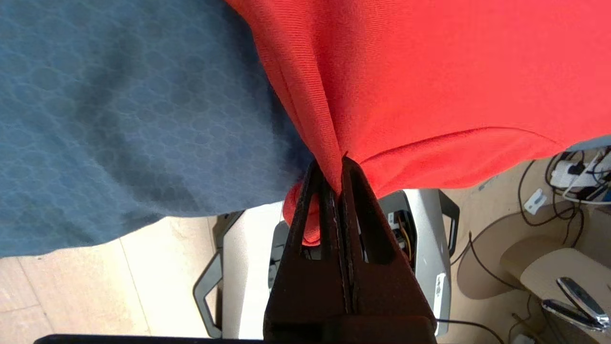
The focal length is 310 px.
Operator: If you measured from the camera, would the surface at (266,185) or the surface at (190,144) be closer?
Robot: The surface at (190,144)
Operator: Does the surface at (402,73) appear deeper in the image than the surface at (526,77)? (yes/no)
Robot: No
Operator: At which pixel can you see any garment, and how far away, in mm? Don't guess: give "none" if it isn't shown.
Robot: (429,86), 144 mm
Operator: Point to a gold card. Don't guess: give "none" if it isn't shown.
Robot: none
